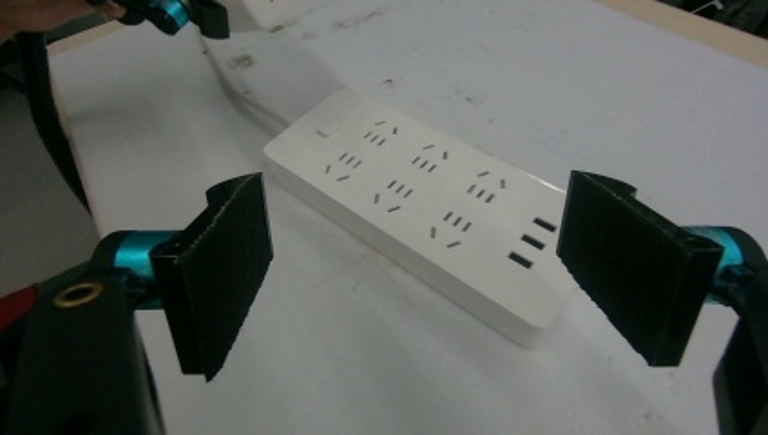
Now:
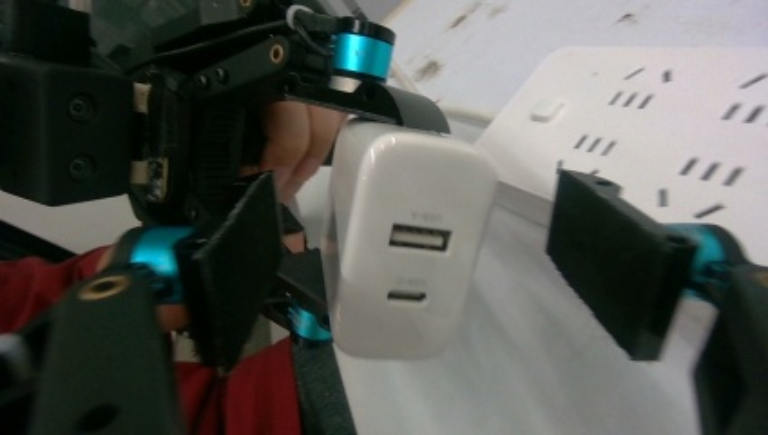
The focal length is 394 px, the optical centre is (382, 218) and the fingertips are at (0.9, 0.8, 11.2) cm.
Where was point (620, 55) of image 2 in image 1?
[375, 108]
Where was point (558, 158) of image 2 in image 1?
[328, 163]
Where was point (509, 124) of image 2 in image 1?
[301, 132]
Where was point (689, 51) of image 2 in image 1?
[407, 120]
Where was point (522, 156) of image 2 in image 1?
[306, 156]
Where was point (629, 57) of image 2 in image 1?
[380, 111]
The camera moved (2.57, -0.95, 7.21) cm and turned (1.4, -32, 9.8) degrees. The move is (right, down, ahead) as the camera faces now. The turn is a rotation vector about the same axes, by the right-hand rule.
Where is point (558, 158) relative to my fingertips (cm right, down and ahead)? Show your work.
In image 1: (328, 163)
Lens distortion: small
With the camera's turn undone = (328, 163) rotated by (-1.4, 32, -9.8) degrees = (549, 160)
Disparity in x = 549 − 558 = -9 px, too small to triangulate
Estimated depth ≈ 17.1 cm
Right of the camera = (x − centre x) × depth ÷ focal length = (558 − 382) × 17.1 ÷ 394 = 7.6 cm
Down from the camera = (y − centre y) × depth ÷ focal length = (158 − 218) × 17.1 ÷ 394 = -2.6 cm
Offset = (right, down, depth) − fingertips = (7.6, -2.6, 17.1) − (0.9, 0.8, 11.2) = (6.7, -3.4, 5.9) cm
Would the fingertips close on that exact spot? no
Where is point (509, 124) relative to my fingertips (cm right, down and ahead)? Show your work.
In image 1: (301, 132)
Lens distortion: small, but the parallax is too slight for a reliable depth
Estimated depth ≈ 20.3 cm
Right of the camera = (x − centre x) × depth ÷ focal length = (509 − 382) × 20.3 ÷ 394 = 6.5 cm
Down from the camera = (y − centre y) × depth ÷ focal length = (124 − 218) × 20.3 ÷ 394 = -4.8 cm
Offset = (right, down, depth) − fingertips = (6.5, -4.8, 20.3) − (0.9, 0.8, 11.2) = (5.6, -5.6, 9.1) cm
Would the fingertips close on that exact spot? no
